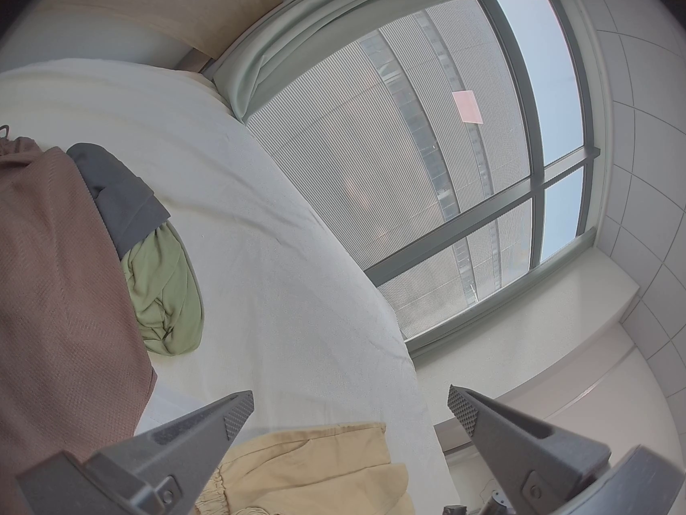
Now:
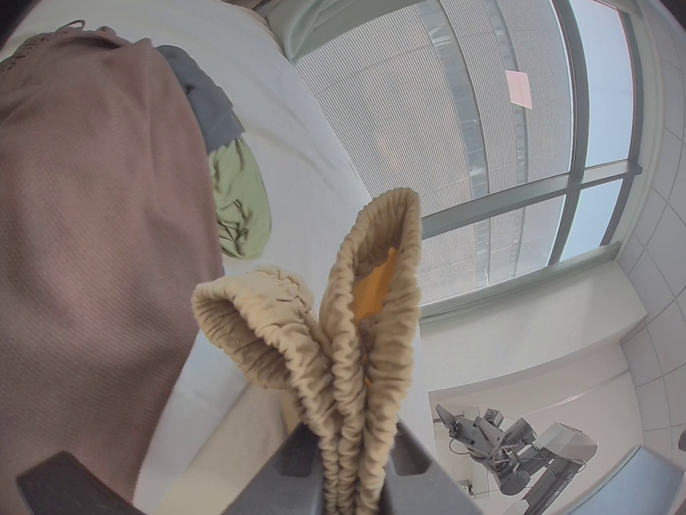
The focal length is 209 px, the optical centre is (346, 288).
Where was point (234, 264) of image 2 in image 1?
[165, 363]
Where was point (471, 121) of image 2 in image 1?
[428, 147]
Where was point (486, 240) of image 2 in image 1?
[466, 257]
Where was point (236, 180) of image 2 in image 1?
[155, 277]
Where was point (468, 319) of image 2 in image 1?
[465, 340]
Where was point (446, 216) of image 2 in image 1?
[421, 244]
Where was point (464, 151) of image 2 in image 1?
[426, 177]
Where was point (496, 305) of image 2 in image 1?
[490, 320]
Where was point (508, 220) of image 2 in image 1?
[484, 234]
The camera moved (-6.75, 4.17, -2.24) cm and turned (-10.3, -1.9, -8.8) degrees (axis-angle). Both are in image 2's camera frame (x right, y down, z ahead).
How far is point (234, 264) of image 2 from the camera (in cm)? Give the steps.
In image 1: (165, 363)
Lens distortion: too large to triangulate
Depth by eye ~ 20.7 cm
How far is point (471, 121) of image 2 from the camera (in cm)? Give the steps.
In image 1: (428, 147)
Lens distortion: too large to triangulate
Depth by eye ~ 87.6 cm
